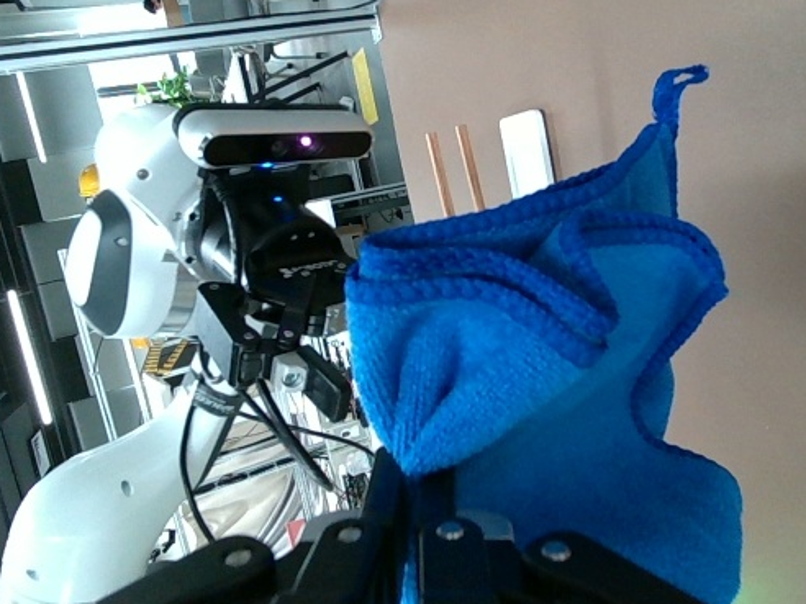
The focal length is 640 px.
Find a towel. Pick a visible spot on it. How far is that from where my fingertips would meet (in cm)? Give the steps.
Where the fingertips would meet: pixel (416, 482), depth ≈ 16.4 cm
Towel: pixel (516, 329), depth ≈ 14.2 cm
Ahead = object depth - fingertip depth = 14.2 - 16.4 = -2.2 cm
Right of the fingertips ≈ 2.4 cm
Down from the fingertips ≈ -4.2 cm
Straight-line distance = sqrt(ahead^2 + right^2 + down^2) = sqrt((-2.2)^2 + 2.4^2 + (-4.2)^2) = 5.3 cm
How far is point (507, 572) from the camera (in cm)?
11.1
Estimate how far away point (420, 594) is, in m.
0.09
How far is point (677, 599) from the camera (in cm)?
9.6
